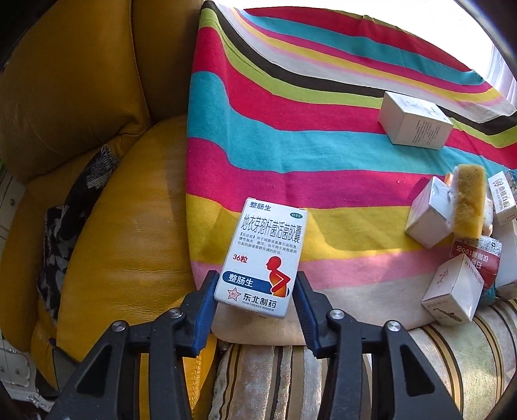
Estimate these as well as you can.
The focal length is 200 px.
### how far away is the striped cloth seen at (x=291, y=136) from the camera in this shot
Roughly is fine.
21 centimeters.

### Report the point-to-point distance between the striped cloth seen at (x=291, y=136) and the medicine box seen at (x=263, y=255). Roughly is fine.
16 centimeters.

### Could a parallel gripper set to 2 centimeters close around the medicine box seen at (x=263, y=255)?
No.

